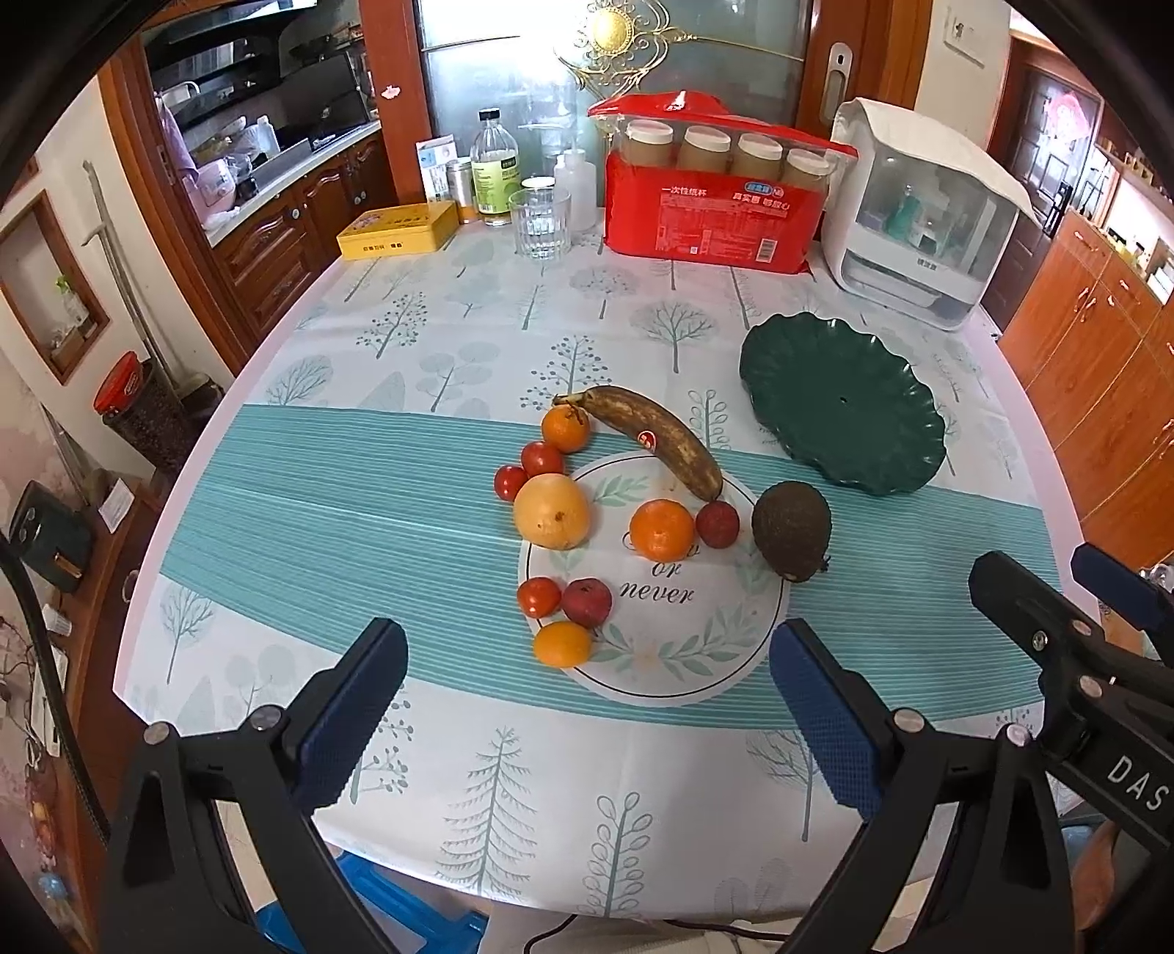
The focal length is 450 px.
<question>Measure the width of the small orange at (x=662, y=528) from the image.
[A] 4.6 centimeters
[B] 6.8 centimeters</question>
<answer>A</answer>
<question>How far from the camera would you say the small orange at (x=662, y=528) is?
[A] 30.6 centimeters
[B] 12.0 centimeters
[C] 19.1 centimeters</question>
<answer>A</answer>
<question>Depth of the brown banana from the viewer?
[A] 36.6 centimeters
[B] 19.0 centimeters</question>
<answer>A</answer>
